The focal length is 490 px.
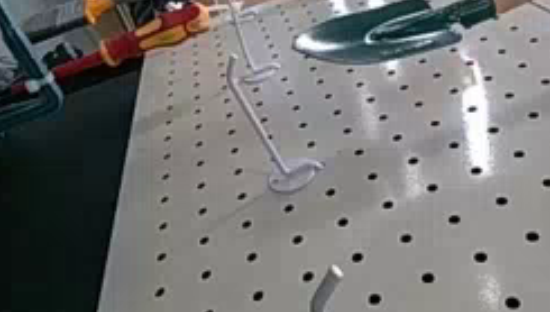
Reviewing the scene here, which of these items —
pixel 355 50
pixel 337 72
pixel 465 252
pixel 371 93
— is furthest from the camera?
pixel 337 72

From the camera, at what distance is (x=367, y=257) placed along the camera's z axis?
0.269 meters

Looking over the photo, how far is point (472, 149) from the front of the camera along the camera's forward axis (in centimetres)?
30.5

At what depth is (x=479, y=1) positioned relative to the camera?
0.912ft

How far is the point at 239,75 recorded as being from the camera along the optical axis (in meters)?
0.519

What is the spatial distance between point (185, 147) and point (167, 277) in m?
0.139

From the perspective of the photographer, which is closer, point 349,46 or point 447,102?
point 349,46

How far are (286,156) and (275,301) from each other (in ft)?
0.409

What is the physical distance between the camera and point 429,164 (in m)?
0.307

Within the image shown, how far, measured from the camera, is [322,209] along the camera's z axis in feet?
1.012

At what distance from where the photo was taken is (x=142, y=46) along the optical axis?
436 mm

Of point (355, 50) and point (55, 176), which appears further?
point (55, 176)

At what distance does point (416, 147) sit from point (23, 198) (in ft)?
1.574

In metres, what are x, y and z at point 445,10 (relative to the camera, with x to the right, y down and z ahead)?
(0.104, -0.089, 0.285)

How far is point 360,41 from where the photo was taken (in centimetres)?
27.4

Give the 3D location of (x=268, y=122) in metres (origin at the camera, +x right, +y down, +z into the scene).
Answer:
(-0.005, -0.029, 0.411)

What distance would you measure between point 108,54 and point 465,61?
0.307 m

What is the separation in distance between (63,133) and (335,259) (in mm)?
552

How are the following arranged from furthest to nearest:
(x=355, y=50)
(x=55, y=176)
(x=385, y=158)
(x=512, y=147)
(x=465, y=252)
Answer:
(x=55, y=176) → (x=385, y=158) → (x=512, y=147) → (x=355, y=50) → (x=465, y=252)

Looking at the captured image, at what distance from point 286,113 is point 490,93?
0.537ft

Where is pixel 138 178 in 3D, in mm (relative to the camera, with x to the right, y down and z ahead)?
(-110, 17, 408)

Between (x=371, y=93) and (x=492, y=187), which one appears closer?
(x=492, y=187)

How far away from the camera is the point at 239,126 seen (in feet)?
1.375
